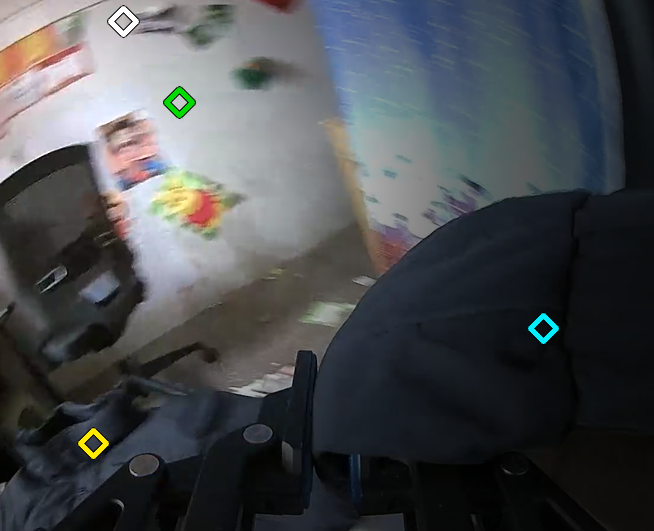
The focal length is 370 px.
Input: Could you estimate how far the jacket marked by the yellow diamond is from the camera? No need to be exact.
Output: approx. 382 mm
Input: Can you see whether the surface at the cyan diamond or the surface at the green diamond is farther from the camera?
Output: the surface at the green diamond
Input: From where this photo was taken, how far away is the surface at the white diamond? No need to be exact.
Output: approx. 1300 mm
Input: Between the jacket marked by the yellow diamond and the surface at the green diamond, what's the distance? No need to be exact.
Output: approx. 1626 mm
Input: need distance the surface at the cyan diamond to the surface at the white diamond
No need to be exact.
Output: approx. 2026 mm
